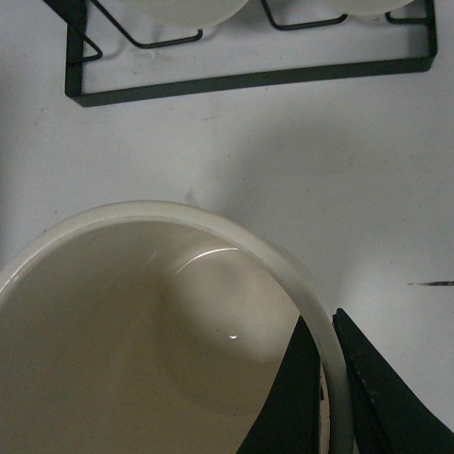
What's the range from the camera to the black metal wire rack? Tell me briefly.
Roughly 239 mm.
